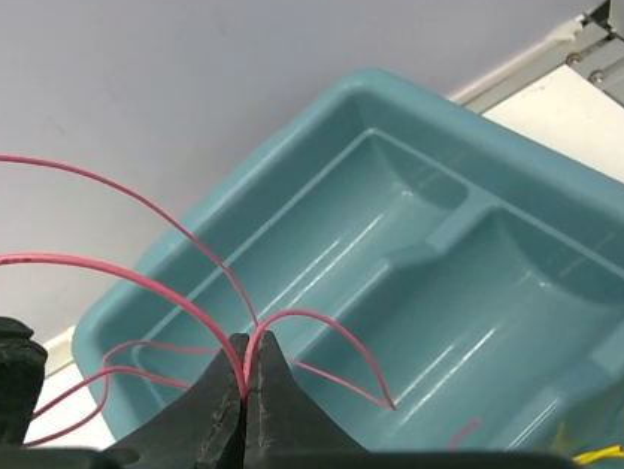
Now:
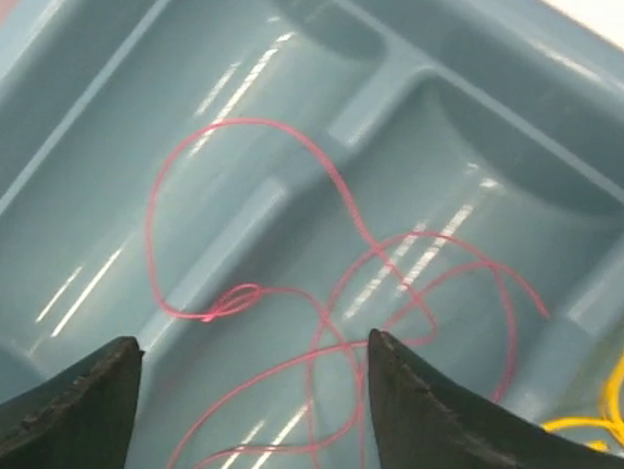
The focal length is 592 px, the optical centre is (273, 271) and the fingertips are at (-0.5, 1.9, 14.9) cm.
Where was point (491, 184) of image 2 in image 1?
[543, 285]
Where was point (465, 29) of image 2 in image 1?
[523, 178]
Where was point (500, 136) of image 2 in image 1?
[543, 245]
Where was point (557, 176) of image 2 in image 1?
[586, 271]
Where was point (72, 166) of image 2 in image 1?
[250, 266]
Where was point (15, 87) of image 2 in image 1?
[228, 210]
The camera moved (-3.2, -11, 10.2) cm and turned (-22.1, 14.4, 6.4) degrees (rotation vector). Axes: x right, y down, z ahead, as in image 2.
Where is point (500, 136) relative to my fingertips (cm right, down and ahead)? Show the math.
Match in image 1: (543, 245)
Lens distortion: small
With the camera's turn undone = (543, 245) rotated by (22.1, -14.4, -6.4) degrees = (378, -12)
Disparity in y = -12 - 136 = -148 px
Pixels from centre = -12 - 271 = -283 px
Depth = (focal length * move down - pixels from centre * move ahead) / disparity = (592 * (-11) - (-283) * 10.2) / (-148) = (-6512 - (-2886.6)) / (-148) = -3625.4 / (-148) = 24.5 cm
Right of the camera = (x - centre x) * depth / focal length = (500 - 273) * 24.5 / 592 = 9.4 cm
Down from the camera = (y - centre y) * depth / focal length = (136 - 271) * 24.5 / 592 = -5.6 cm
Offset = (right, down, depth) - fingertips = (9.4, -5.6, 24.5) - (-0.5, 1.9, 14.9) = (9.9, -7.5, 9.6) cm
If I closed now, would that point be between the fingertips? no
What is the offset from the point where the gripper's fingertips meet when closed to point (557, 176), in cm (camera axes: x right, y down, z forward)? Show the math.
Match in image 1: (586, 271)
Lens distortion: small
With the camera's turn undone = (586, 271) rotated by (22.1, -14.4, -6.4) degrees = (417, 14)
Disparity in y = 14 - 176 = -162 px
Pixels from centre = 14 - 271 = -257 px
Depth = (focal length * move down - pixels from centre * move ahead) / disparity = (592 * (-11) - (-257) * 10.2) / (-162) = (-6512 - (-2621.4)) / (-162) = -3890.6 / (-162) = 24.0 cm
Right of the camera = (x - centre x) * depth / focal length = (557 - 273) * 24.0 / 592 = 11.5 cm
Down from the camera = (y - centre y) * depth / focal length = (176 - 271) * 24.0 / 592 = -3.9 cm
Offset = (right, down, depth) - fingertips = (11.5, -3.9, 24.0) - (-0.5, 1.9, 14.9) = (12.0, -5.8, 9.1) cm
If I closed now, would that point be between the fingertips? no
